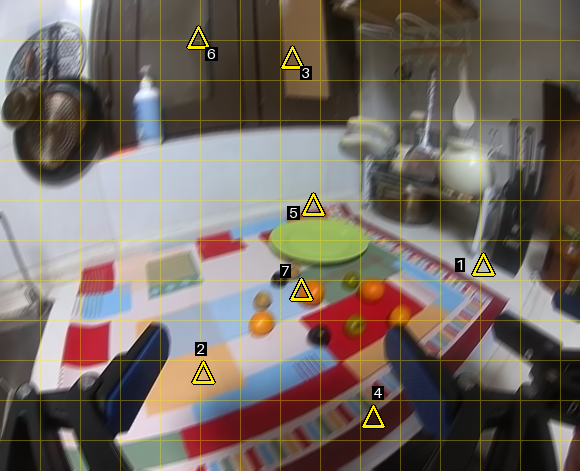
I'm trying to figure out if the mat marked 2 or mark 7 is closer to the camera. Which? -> the mat marked 2
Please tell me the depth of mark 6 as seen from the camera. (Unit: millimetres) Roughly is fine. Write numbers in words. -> four hundred ninety-eight millimetres
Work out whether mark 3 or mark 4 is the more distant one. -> mark 3
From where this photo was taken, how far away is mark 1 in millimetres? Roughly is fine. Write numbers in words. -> four hundred ninety-four millimetres
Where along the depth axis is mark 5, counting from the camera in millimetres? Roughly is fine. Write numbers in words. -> seven hundred forty-two millimetres
